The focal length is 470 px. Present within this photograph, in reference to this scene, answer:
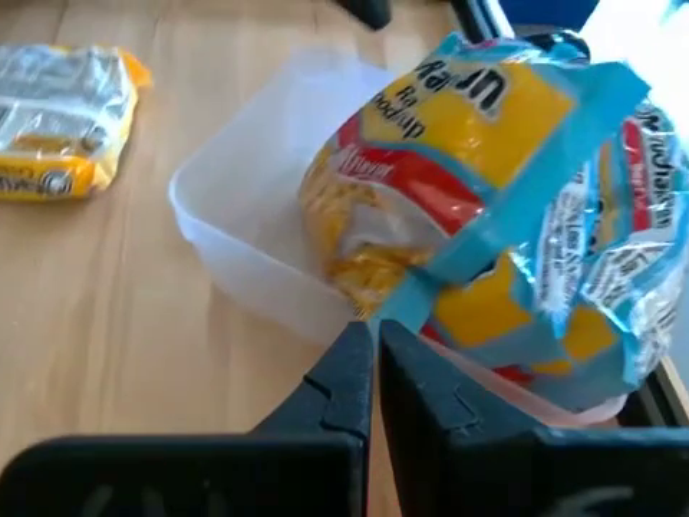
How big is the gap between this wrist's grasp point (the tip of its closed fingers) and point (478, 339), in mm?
47

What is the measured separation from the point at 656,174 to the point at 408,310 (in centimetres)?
9.3

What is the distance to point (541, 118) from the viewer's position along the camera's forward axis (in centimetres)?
13.8

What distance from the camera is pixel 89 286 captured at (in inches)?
8.79

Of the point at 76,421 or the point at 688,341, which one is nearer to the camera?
the point at 76,421

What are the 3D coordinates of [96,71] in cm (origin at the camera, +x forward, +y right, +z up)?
(26.1, -14.2, 10.7)

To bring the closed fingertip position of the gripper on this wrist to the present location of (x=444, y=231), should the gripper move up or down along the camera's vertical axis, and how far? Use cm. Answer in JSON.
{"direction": "up", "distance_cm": 2.7}

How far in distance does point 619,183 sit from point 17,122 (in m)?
0.27

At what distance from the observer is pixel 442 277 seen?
0.14m

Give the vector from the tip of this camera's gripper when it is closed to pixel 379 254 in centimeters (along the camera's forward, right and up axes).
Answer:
(4.7, 0.4, 2.0)

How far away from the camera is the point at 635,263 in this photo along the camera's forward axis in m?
0.14

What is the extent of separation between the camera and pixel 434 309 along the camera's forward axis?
0.478ft

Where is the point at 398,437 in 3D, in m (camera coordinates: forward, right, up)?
(0.082, 0.009, -0.032)

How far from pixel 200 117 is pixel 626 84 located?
24.0 centimetres

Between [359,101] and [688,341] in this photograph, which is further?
[688,341]

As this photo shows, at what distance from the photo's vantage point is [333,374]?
76mm

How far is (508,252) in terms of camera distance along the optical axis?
0.442 feet

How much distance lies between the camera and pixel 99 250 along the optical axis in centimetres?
23.4

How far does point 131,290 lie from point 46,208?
7.1cm

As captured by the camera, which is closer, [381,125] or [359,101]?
[381,125]

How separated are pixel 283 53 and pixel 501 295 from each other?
277 mm

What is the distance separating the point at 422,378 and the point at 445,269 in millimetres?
69

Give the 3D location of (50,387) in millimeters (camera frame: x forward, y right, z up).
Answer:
(197, -127, -56)

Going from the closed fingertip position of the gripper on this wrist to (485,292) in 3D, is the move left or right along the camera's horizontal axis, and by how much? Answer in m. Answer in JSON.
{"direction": "right", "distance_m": 0.033}

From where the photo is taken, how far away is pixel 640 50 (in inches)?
81.89

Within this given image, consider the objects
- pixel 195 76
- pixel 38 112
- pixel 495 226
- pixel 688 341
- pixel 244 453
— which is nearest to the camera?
pixel 244 453

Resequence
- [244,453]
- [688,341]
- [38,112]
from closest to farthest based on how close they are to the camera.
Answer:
[244,453] → [38,112] → [688,341]
